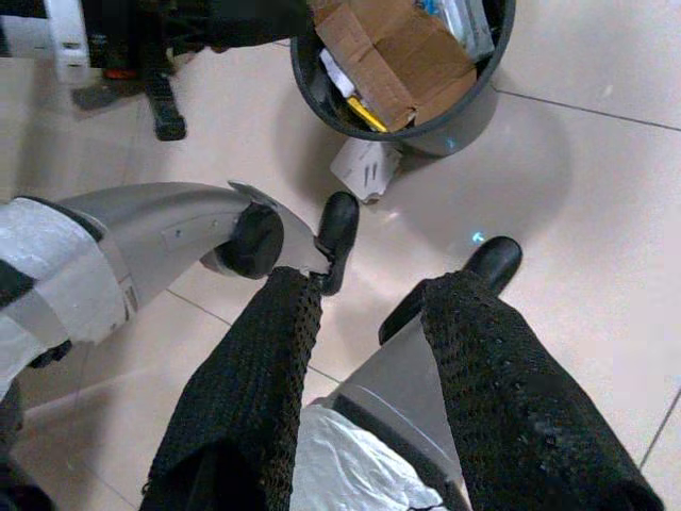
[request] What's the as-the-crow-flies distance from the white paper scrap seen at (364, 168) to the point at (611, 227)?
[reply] about 35.7 cm
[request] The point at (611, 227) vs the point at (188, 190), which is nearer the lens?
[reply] the point at (188, 190)
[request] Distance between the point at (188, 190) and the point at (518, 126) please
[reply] about 48.6 cm
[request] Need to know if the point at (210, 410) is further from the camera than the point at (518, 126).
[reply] no
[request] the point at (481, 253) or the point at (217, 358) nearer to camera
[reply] the point at (217, 358)
